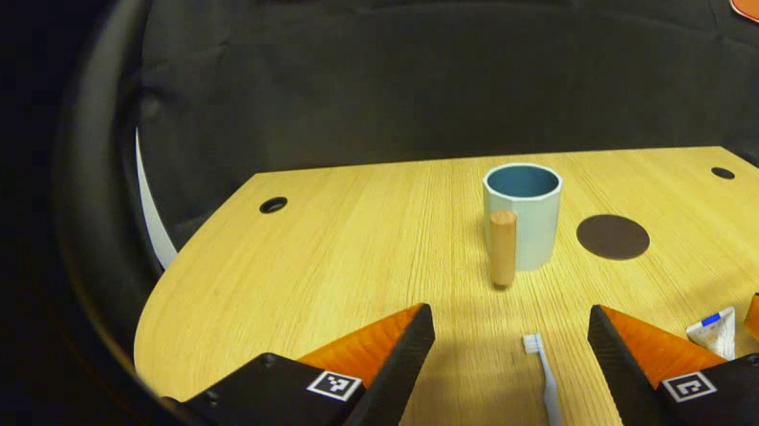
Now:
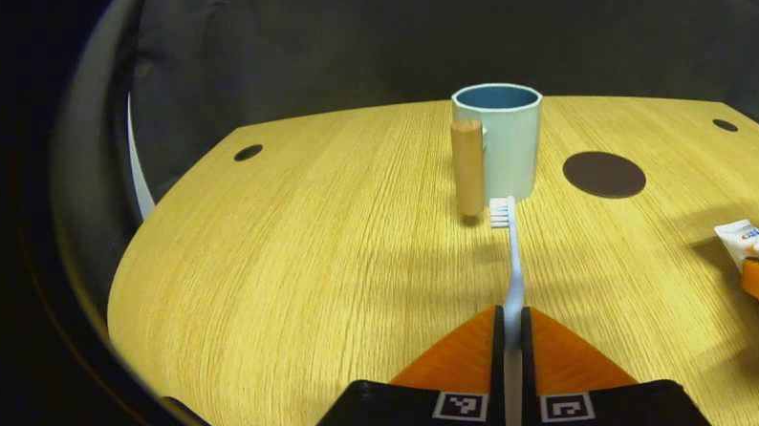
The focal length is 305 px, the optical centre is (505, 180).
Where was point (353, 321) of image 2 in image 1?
hidden
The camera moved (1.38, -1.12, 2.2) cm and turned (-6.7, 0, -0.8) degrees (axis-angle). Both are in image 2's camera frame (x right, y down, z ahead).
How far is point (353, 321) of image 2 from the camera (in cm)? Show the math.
Match in image 1: hidden, so can't triangulate
Estimated depth ≈ 17.9 cm
